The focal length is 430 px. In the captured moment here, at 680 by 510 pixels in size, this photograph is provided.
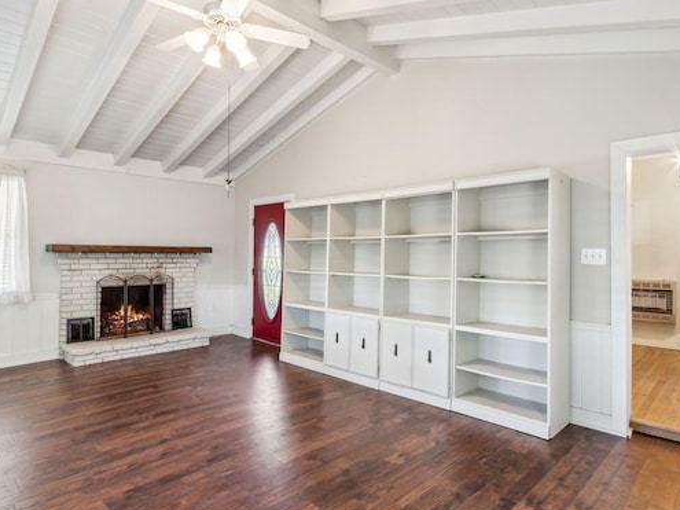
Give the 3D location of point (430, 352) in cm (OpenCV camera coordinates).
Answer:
(81, 88, 382)

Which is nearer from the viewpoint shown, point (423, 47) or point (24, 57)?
point (24, 57)

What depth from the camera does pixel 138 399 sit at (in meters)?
3.92

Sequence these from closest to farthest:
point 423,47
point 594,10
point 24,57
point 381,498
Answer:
point 381,498 → point 594,10 → point 24,57 → point 423,47

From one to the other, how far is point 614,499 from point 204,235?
19.9 feet

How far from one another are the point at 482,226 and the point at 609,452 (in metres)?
2.02

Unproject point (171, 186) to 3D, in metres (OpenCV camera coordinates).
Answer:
(-2.55, -1.03, 6.51)

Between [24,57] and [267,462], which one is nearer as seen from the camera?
[267,462]

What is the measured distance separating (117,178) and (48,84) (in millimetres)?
1798

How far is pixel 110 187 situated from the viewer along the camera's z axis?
233 inches

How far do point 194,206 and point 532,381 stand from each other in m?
5.41

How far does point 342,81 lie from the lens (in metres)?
5.14

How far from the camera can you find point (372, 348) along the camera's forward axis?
14.2ft

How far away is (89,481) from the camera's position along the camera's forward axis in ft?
8.23

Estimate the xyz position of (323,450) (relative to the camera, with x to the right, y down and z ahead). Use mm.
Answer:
(-112, 1335, 2912)

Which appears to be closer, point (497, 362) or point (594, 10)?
point (594, 10)

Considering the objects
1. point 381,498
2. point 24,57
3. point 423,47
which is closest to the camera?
point 381,498

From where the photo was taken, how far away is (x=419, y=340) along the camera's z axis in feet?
12.9

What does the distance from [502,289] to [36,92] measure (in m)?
4.98

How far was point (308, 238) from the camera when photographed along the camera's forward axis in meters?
5.23

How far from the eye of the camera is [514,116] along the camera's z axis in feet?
12.5

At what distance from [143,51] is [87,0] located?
69 centimetres

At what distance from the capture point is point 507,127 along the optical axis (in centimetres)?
384
